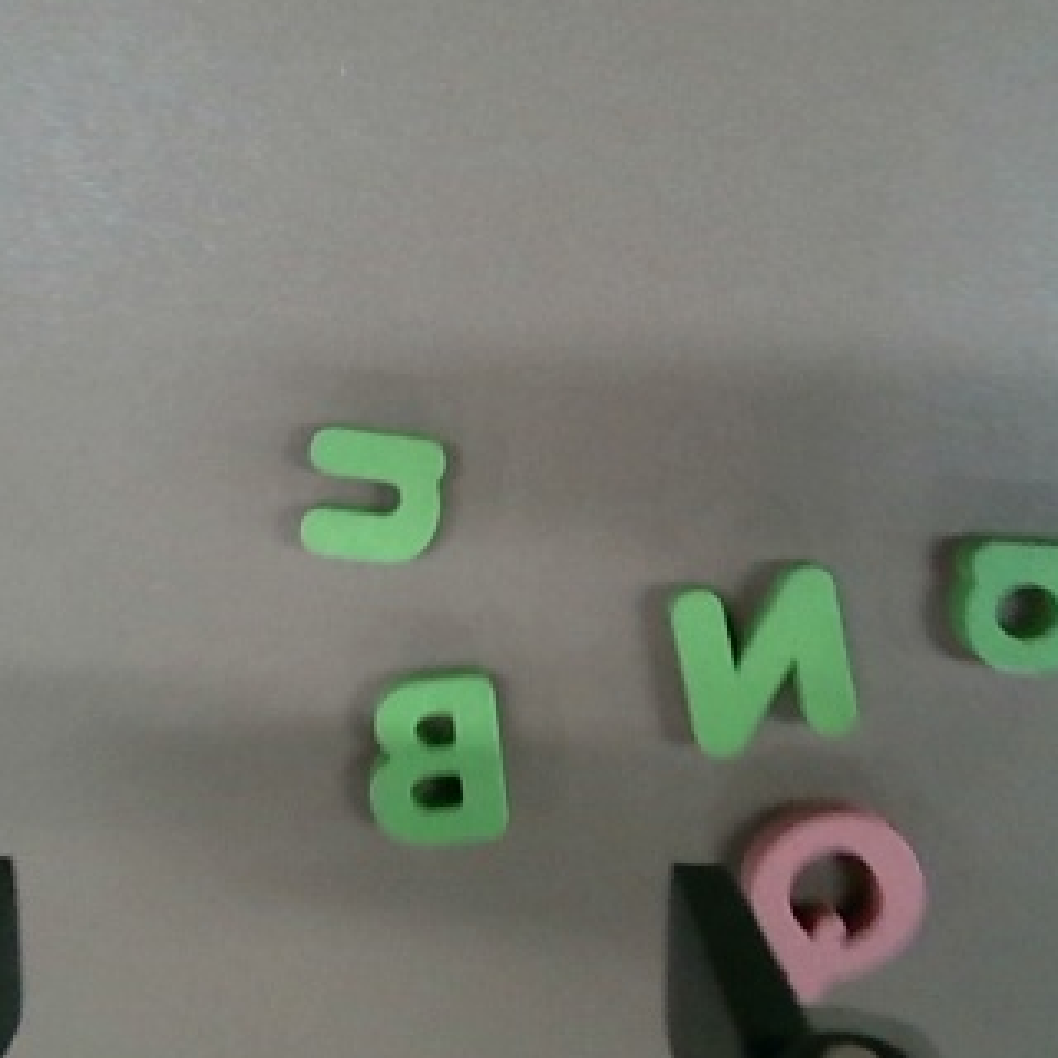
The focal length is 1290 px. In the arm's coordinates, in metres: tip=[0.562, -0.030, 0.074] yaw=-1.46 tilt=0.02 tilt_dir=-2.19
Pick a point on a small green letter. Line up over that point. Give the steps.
Small green letter: pixel (434, 791)
Going straight down, the gripper lands at: (360, 754)
Error right in the picture ≈ 0.013 m
Error up in the picture ≈ -0.008 m
Picture right, in the arm's axes = (cos(yaw), sin(yaw)) = (cos(-1.46), sin(-1.46)) = (0.111, -0.994)
Picture up, in the arm's axes = (-sin(yaw), cos(yaw)) = (0.994, 0.111)
Move = error right × picture right + error up × picture up = 0.013 × (0.111, -0.994) + (-0.008) × (0.994, 0.111) = (-0.007, -0.014) m
Goal = tip + move = (0.562, -0.030) + (-0.007, -0.014) = (0.555, -0.044) m
Length of the move = √((-0.007)² + (-0.014)²) = 0.016 m
Already lined up (within 0.02 m)? 0.016 < 0.02, so yes
